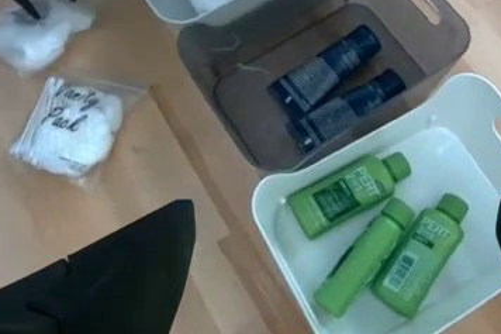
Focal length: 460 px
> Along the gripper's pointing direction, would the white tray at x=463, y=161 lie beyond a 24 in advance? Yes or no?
No.
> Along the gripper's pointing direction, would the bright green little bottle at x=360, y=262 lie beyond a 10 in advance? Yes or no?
No.
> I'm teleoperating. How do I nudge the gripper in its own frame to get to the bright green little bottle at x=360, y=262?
It's 0.9 in right, 5.4 in down and 7.2 in forward.
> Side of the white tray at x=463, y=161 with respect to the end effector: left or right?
Right, that's it.
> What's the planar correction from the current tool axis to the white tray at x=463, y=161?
To center the white tray at x=463, y=161 on the tool axis, the gripper moves 4.6 in right and 3.7 in down.
